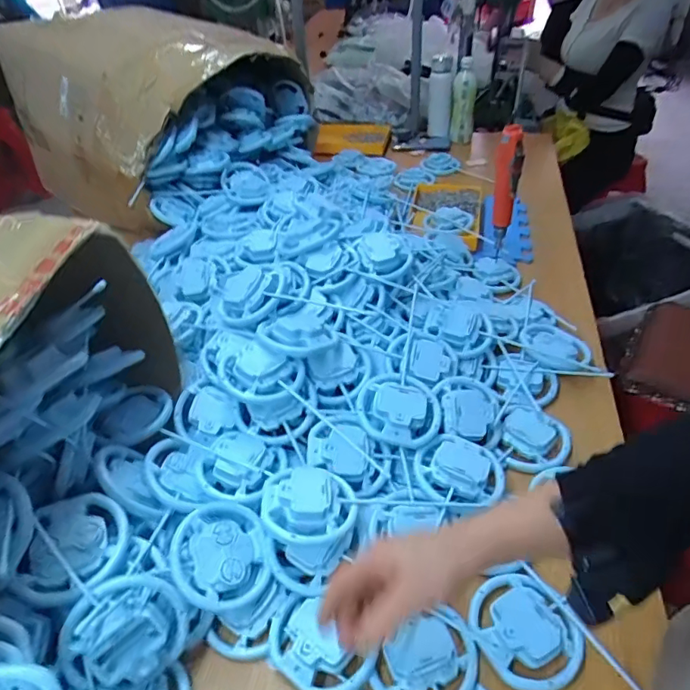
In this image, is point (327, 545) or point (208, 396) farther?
point (208, 396)

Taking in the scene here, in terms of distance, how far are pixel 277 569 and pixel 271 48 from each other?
1278 mm

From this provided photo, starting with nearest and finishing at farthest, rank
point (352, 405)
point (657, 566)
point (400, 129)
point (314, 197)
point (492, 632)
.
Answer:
point (657, 566), point (492, 632), point (352, 405), point (314, 197), point (400, 129)

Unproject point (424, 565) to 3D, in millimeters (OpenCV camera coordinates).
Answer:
(60, 167, 386)

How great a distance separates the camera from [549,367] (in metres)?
0.761

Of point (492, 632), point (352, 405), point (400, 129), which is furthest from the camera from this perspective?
point (400, 129)

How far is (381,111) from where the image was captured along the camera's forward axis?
1.855 meters

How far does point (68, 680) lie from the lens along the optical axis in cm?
44.2

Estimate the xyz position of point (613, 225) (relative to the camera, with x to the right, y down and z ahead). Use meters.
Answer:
(1.215, -0.542, 2.307)

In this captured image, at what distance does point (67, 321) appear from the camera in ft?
1.832

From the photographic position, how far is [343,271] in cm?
77.4

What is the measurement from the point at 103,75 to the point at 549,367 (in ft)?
3.440

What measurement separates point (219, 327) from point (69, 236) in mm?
250

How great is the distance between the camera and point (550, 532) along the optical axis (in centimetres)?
37.9

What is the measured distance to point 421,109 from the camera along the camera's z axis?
1643 mm

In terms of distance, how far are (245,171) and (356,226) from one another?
0.435m

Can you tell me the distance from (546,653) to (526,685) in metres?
0.034

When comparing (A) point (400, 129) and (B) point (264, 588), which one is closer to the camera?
(B) point (264, 588)

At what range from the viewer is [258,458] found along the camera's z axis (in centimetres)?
60.2

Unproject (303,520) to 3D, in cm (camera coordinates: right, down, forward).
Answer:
(-4.1, 17.4, 50.7)

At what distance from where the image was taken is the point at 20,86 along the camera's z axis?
4.072 ft

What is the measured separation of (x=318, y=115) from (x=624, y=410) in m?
1.344

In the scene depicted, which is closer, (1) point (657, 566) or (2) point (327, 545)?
(1) point (657, 566)
